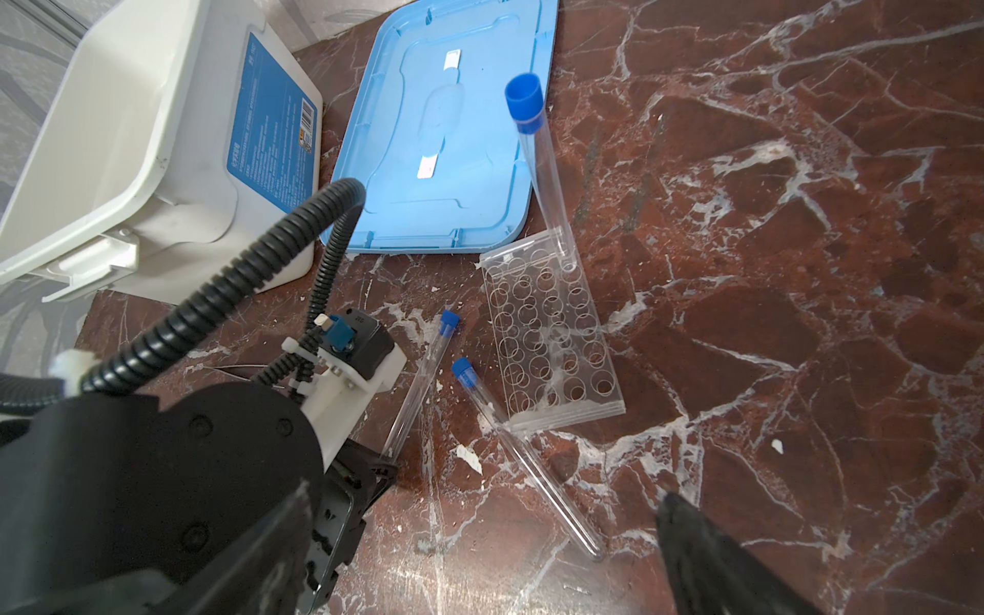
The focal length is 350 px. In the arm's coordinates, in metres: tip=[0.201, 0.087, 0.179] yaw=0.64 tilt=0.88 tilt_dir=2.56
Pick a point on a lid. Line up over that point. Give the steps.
Lid: at (432, 152)
Where the gripper would land: (569, 466)
Error right in the picture ~ -0.120 m
Error up in the picture ~ 0.296 m
Picture right, in the arm's axes = (cos(yaw), sin(yaw)) = (cos(0.64), sin(0.64)) = (0.802, 0.597)
Picture up, in the arm's axes = (-sin(yaw), cos(yaw)) = (-0.597, 0.802)
Move = error right * picture right + error up * picture up = -0.120 * (0.802, 0.597) + 0.296 * (-0.597, 0.802) = (-0.273, 0.166) m
New position = tip + move = (0.201, 0.087) + (-0.273, 0.166) = (-0.072, 0.253) m
Length of the move = sqrt((-0.273)**2 + 0.166**2) = 0.320 m
Lined up already (within 0.02 m)? 0.320 >= 0.02, so no
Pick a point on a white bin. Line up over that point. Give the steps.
White bin: at (172, 161)
Where the gripper would land: (569, 466)
Error right in the picture ~ -0.253 m
Error up in the picture ~ 0.205 m
Picture right, in the arm's axes = (cos(yaw), sin(yaw)) = (cos(0.64), sin(0.64)) = (0.802, 0.597)
Picture up, in the arm's axes = (-sin(yaw), cos(yaw)) = (-0.597, 0.802)
Move = error right * picture right + error up * picture up = -0.253 * (0.802, 0.597) + 0.205 * (-0.597, 0.802) = (-0.325, 0.013) m
New position = tip + move = (0.201, 0.087) + (-0.325, 0.013) = (-0.124, 0.100) m
Length of the move = sqrt((-0.325)**2 + 0.013**2) = 0.325 m
Lined up already (within 0.02 m)? 0.325 >= 0.02, so no
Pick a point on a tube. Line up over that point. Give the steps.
Tube: at (517, 447)
Where the gripper would land: (569, 466)
Error right in the picture ~ -0.038 m
Error up in the picture ~ 0.013 m
Picture right, in the arm's axes = (cos(yaw), sin(yaw)) = (cos(0.64), sin(0.64)) = (0.802, 0.597)
Picture up, in the arm's axes = (-sin(yaw), cos(yaw)) = (-0.597, 0.802)
Move = error right * picture right + error up * picture up = -0.038 * (0.802, 0.597) + 0.013 * (-0.597, 0.802) = (-0.038, -0.012) m
New position = tip + move = (0.201, 0.087) + (-0.038, -0.012) = (0.163, 0.075) m
Length of the move = sqrt((-0.038)**2 + (-0.012)**2) = 0.040 m
Lined up already (within 0.02 m)? 0.040 >= 0.02, so no
